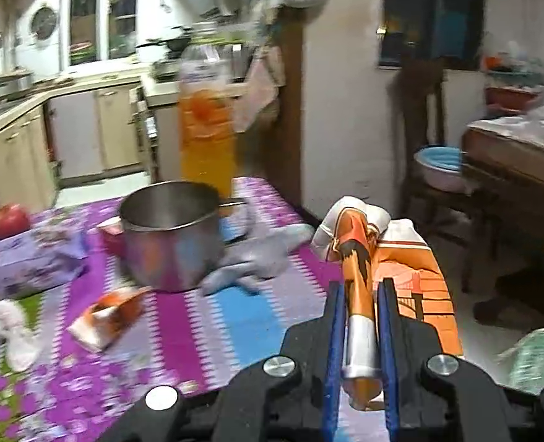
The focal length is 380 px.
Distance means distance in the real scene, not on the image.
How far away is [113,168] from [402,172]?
225.5 centimetres

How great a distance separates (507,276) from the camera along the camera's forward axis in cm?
121.2

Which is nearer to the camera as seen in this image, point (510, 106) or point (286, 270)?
point (286, 270)

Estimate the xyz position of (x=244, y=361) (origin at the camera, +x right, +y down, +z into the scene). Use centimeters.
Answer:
(-3.0, 13.2, 34.3)

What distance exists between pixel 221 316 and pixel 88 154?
2.84m

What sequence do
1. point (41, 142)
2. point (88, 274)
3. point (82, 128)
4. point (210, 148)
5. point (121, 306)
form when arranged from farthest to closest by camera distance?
point (82, 128), point (41, 142), point (210, 148), point (88, 274), point (121, 306)

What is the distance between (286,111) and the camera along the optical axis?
58.85 inches

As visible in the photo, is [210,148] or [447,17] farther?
[447,17]

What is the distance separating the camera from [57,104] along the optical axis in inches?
98.99

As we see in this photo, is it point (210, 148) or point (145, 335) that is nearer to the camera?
point (145, 335)

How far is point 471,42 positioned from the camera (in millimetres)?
1741

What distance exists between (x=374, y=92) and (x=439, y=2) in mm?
668

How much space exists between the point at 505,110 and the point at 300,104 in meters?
1.10

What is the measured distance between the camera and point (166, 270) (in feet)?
1.40

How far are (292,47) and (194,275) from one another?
1.18m

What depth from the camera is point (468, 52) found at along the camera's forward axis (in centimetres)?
176.6

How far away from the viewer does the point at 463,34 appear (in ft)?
5.58

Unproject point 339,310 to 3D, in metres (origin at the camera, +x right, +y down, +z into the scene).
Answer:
(0.018, 0.025, 0.103)

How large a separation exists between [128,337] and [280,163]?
53.32 inches

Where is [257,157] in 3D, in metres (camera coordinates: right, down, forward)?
(-0.073, -0.290, 1.748)

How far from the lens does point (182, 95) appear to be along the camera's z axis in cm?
51.8

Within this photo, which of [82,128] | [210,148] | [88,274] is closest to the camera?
[88,274]

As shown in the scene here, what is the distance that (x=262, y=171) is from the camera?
1.79 metres
